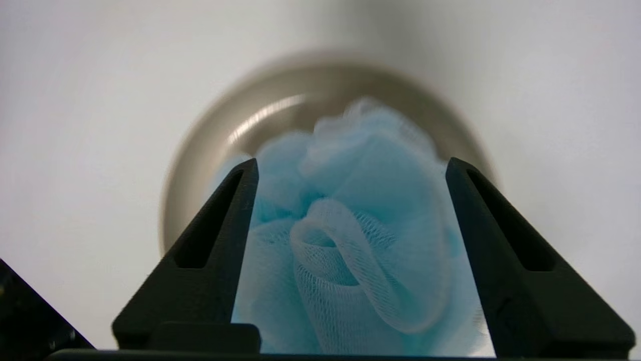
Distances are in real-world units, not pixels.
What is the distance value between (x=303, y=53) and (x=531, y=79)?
164 millimetres

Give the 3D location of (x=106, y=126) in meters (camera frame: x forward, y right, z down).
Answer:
(0.249, -0.166, -0.045)

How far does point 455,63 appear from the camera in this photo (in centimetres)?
23.2

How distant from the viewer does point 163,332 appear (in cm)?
6.2

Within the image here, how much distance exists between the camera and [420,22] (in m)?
0.234

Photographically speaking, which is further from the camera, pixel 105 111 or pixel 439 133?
pixel 105 111

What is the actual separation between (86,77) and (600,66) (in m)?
0.379

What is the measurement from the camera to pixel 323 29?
0.239 meters

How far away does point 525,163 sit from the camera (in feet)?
0.749

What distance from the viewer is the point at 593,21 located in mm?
228

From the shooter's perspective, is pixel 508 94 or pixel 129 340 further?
pixel 508 94

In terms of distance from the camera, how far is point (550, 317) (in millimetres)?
69

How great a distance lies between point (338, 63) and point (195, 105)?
0.365ft

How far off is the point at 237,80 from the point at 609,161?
0.270m

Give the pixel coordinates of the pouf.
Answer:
(351,225)

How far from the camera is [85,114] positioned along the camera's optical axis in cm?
25.0

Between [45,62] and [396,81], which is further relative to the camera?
[45,62]

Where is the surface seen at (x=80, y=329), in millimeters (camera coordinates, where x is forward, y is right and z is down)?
(246, -184, 110)
